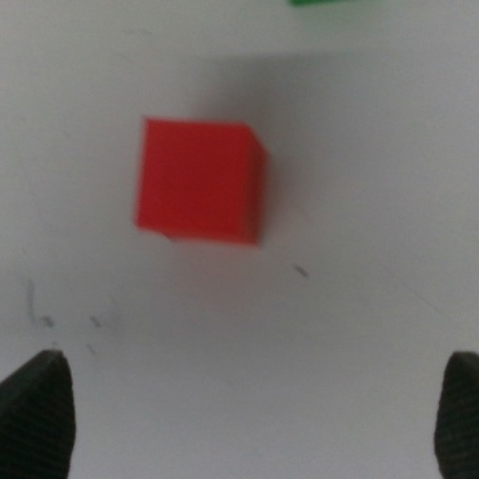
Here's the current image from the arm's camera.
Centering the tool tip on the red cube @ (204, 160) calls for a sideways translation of 1.3 centimetres to the left.
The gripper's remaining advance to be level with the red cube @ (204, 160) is 15.7 centimetres.
